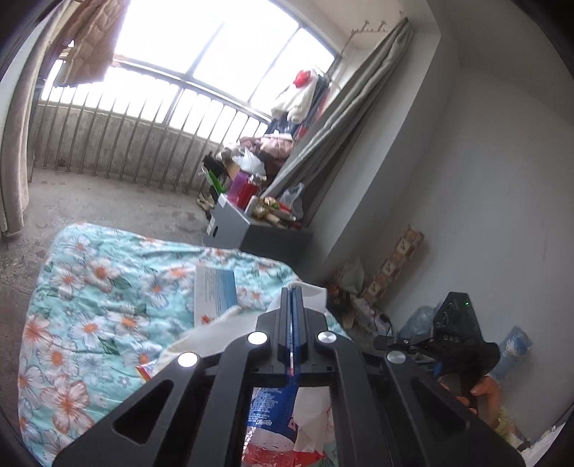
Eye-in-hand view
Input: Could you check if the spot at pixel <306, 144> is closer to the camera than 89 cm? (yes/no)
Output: no
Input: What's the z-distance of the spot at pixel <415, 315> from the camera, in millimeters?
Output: about 1357 mm
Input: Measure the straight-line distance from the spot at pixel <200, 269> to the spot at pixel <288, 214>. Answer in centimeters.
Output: about 100.4 cm
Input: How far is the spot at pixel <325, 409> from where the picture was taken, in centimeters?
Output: about 25.9 cm
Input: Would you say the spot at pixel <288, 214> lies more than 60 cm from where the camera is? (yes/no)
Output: yes
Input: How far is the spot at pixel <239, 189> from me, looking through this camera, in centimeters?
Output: about 116.4 cm
